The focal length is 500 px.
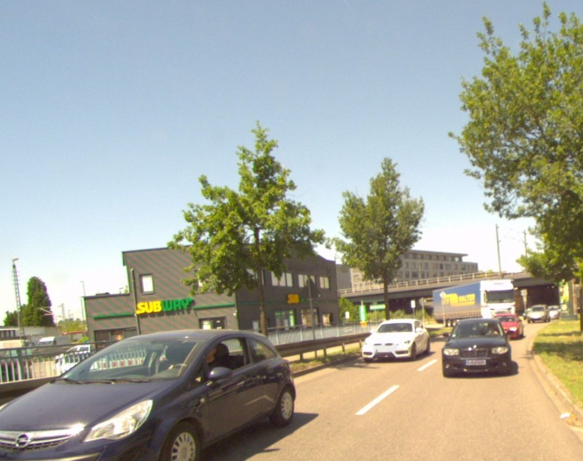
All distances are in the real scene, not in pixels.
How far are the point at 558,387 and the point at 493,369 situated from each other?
2815mm

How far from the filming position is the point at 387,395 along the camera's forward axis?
10.1 meters

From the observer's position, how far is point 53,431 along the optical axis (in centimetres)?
481

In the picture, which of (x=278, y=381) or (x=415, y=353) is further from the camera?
(x=415, y=353)

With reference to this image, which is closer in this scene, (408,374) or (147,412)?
(147,412)

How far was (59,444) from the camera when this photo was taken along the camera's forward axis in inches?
182

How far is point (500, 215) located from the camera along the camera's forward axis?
15.6 meters

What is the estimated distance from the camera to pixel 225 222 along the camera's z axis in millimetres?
14877

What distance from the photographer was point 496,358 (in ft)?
36.1

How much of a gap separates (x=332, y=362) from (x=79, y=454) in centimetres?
1275

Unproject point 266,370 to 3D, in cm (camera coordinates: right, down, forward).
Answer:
(-33, 191, 710)

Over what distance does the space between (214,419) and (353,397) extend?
515 centimetres

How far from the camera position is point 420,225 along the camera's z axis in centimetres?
2612

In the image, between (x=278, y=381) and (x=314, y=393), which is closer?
(x=278, y=381)

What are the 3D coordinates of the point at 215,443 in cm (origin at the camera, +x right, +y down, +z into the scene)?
(-81, 231, 563)

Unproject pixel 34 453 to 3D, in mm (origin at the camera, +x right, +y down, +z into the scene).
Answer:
(-1999, 1841, 4650)

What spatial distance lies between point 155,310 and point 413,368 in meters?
23.9

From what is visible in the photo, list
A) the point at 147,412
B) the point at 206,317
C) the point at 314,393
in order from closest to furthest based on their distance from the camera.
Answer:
the point at 147,412
the point at 314,393
the point at 206,317

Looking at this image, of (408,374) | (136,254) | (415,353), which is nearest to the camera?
(408,374)

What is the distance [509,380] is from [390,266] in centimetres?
1412

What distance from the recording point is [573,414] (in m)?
5.87

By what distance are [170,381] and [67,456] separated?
1545 mm

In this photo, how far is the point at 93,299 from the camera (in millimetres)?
37733
